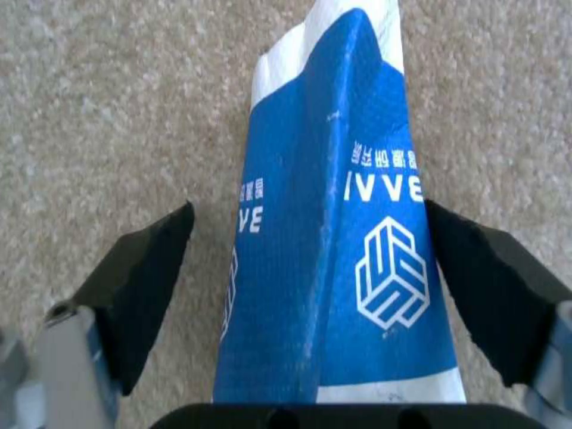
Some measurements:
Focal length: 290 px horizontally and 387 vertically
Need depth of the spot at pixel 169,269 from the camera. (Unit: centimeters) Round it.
around 10 centimeters
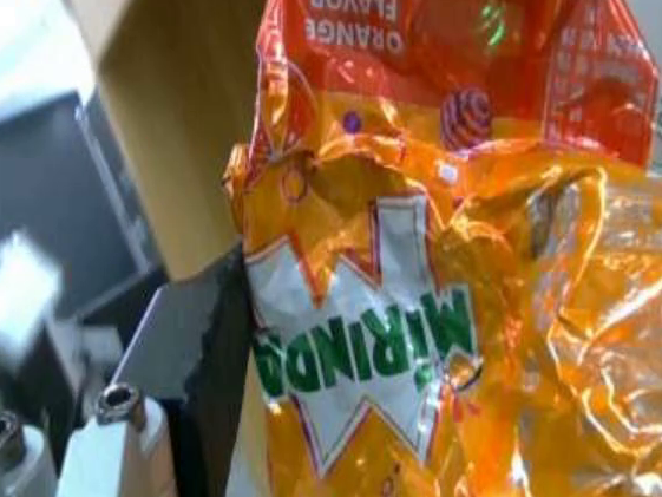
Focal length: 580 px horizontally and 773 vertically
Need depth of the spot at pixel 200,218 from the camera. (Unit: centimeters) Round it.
around 63 centimeters
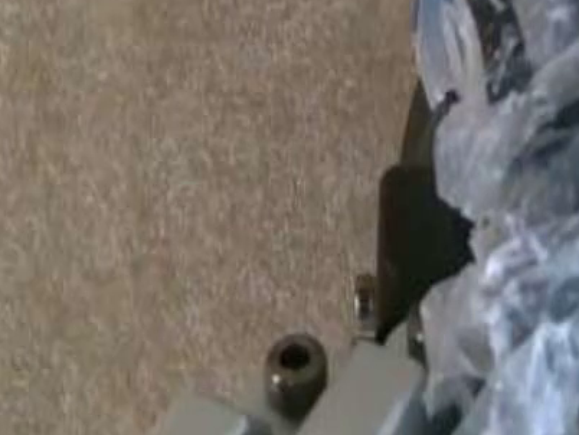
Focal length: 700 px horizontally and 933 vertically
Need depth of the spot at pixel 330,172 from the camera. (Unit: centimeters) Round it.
around 31 centimeters
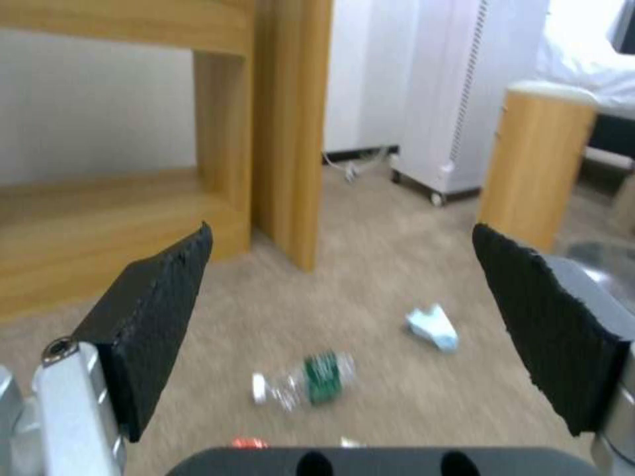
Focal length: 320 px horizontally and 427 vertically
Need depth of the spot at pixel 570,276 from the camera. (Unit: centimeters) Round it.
around 9 centimeters
